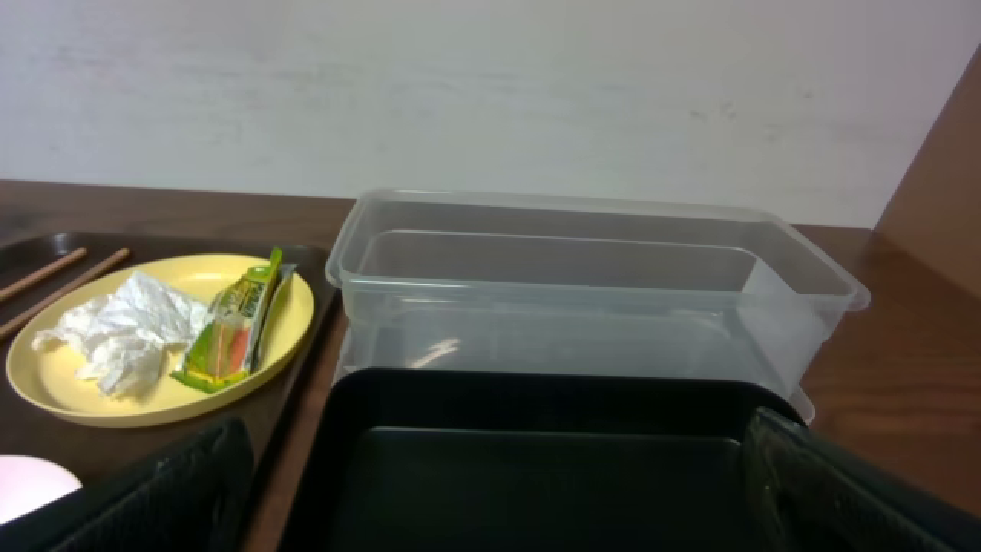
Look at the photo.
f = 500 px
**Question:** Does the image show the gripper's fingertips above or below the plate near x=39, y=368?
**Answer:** Below.

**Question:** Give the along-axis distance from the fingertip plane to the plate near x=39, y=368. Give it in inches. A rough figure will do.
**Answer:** 7in.

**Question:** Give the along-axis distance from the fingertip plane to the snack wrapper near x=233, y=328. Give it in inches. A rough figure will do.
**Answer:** 9in.

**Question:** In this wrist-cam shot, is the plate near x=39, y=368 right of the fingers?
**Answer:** No.

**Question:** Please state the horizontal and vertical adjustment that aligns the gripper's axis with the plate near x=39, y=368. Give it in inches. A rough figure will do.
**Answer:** 11in to the left / 4in down.

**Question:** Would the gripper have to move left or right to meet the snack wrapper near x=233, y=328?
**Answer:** Left.

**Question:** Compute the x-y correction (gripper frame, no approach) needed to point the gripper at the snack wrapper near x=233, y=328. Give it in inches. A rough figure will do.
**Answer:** 7in to the left / 4in down.

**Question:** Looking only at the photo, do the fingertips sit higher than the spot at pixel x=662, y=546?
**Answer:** Yes.

